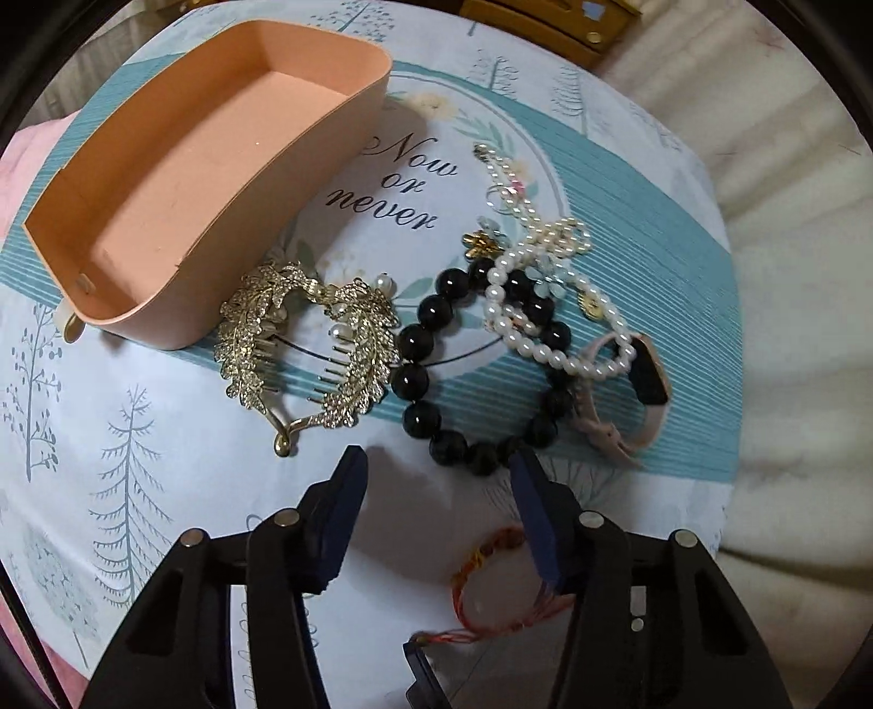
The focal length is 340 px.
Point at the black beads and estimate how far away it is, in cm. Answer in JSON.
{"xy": [420, 344], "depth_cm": 13.6}
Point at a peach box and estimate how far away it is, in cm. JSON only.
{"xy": [180, 180], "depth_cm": 11.7}
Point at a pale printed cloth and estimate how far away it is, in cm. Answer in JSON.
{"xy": [164, 464], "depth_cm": 10.7}
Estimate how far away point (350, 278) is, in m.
0.137
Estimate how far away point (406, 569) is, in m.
0.129
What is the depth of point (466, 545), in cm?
13.7
